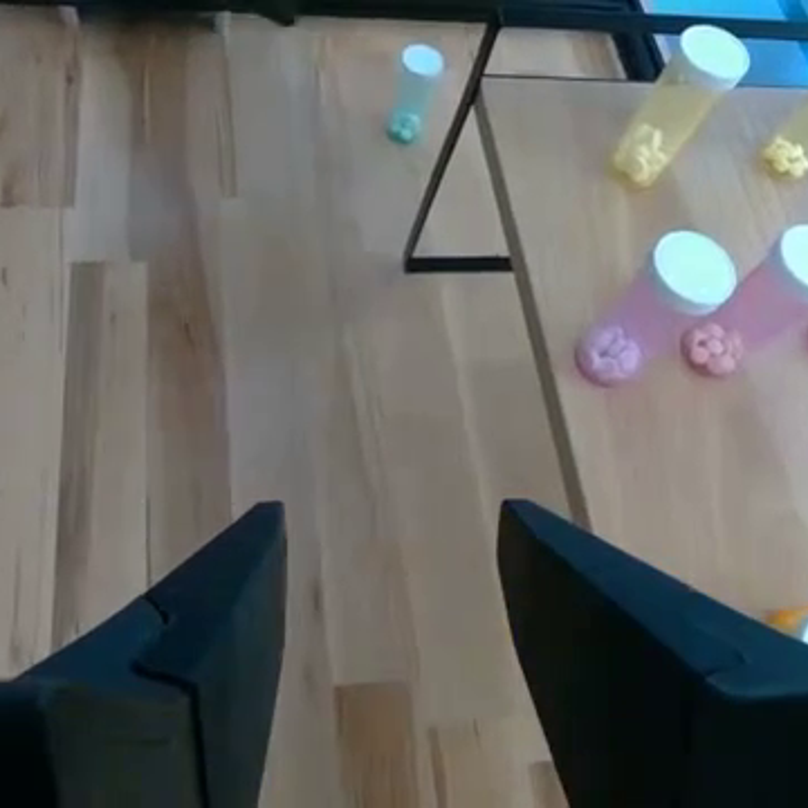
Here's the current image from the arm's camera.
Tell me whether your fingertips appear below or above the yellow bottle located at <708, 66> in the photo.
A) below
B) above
A)
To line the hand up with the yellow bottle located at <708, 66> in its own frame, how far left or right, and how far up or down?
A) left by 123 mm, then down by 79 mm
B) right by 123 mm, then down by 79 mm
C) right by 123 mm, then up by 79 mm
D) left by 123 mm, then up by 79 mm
C)
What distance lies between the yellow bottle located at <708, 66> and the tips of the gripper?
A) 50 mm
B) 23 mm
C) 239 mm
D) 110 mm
C)
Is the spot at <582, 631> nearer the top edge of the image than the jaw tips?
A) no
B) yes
A)
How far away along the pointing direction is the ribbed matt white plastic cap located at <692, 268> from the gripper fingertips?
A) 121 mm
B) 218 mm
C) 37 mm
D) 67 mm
A)
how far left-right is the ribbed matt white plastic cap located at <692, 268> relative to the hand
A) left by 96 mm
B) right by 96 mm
B)
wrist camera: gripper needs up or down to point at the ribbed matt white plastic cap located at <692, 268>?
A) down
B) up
B)
